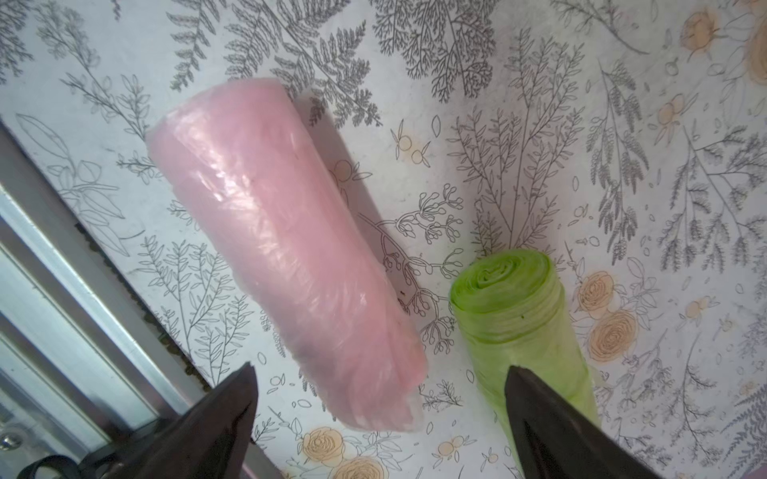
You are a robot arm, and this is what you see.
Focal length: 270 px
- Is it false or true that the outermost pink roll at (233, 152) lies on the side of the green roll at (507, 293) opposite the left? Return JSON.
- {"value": "false"}
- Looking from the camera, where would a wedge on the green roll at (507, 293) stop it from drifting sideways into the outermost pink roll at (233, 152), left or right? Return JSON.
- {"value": "left"}
